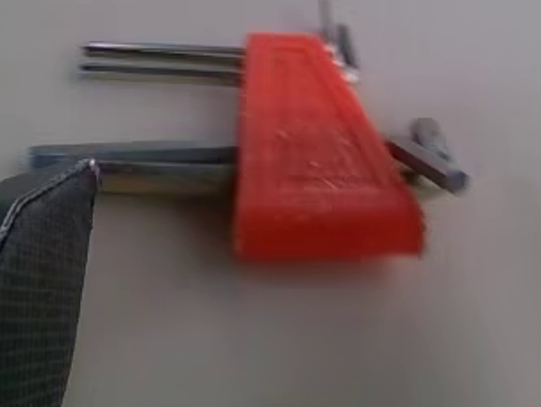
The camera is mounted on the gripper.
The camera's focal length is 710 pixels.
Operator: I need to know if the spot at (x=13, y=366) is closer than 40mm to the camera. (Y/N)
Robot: N
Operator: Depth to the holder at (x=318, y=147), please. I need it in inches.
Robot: Roughly 4.3in
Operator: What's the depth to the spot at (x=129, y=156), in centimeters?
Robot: Roughly 10.9cm
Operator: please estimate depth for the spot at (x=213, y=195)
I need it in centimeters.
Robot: Roughly 11.2cm
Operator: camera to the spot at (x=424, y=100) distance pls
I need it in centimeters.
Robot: Roughly 13.3cm
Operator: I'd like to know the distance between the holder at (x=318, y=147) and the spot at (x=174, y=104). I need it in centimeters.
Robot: Roughly 2.7cm
